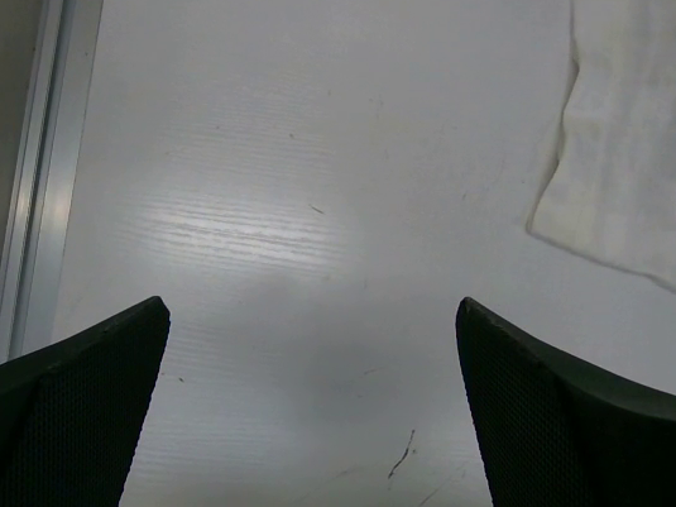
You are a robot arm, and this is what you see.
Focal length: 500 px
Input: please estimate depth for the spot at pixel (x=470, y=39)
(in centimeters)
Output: About 39.6 centimeters.
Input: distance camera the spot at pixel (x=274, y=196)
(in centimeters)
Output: About 37.1 centimeters.
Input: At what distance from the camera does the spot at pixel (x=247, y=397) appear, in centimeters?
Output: About 36.3 centimeters.
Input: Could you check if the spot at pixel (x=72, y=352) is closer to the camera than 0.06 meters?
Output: Nope.
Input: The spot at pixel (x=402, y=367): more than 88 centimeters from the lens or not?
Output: Nope.
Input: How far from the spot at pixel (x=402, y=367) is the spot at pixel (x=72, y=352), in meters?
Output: About 0.305 meters.
